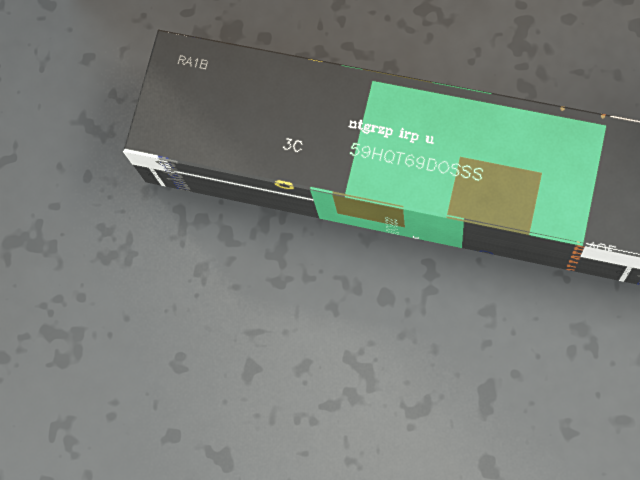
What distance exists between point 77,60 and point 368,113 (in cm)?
11.8

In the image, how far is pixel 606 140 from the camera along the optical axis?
1.328 ft

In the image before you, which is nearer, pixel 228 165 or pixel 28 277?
pixel 228 165

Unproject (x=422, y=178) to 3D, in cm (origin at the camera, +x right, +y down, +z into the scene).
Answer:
(3.2, -1.9, 40.7)

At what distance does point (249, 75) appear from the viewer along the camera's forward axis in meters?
0.421

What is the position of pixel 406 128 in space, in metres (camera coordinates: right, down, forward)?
(0.028, -0.036, 0.411)

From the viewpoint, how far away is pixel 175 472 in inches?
16.77

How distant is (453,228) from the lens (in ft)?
1.358

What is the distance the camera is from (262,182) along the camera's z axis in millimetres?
415

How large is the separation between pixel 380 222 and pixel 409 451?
76mm

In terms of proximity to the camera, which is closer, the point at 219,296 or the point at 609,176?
the point at 609,176

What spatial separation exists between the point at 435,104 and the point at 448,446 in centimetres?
11.1

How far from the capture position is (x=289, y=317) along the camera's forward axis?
43.6 centimetres

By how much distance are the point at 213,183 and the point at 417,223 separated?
0.229ft

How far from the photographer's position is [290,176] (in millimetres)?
411

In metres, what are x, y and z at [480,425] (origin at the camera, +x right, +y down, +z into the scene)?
(0.052, 0.061, 0.421)

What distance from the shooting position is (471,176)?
406mm

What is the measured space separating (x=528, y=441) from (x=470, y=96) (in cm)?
11.3

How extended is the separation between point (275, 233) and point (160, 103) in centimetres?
6.0

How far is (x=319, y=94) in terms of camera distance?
0.417 meters
